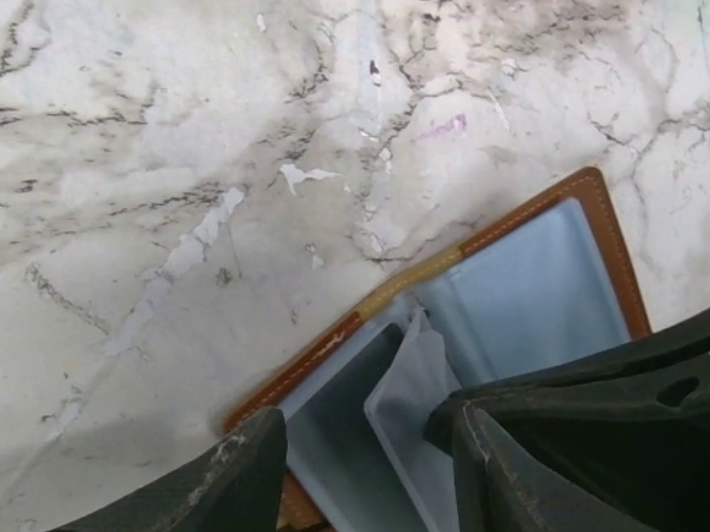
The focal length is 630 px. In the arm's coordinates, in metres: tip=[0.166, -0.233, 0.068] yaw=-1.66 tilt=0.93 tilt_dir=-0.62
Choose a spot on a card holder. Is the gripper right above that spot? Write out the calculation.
Card holder: at (521, 299)
Where the gripper would land: (273, 386)
Gap right in the image: about 0.085 m
Gap up in the image: about 0.026 m
Image right, in the arm's axes = (cos(yaw), sin(yaw)) = (cos(-1.66), sin(-1.66)) = (-0.089, -0.996)
Image up, in the arm's axes = (-sin(yaw), cos(yaw)) = (0.996, -0.089)
Move = gap right * image right + gap up * image up = 0.085 * (-0.089, -0.996) + 0.026 * (0.996, -0.089) = (0.018, -0.087) m
Target = tip + move = (0.166, -0.233) + (0.018, -0.087) = (0.184, -0.320) m
Length of the move = sqrt(0.018^2 + (-0.087)^2) = 0.089 m
Lined up (within 0.02 m)? 0.089 >= 0.02, so no
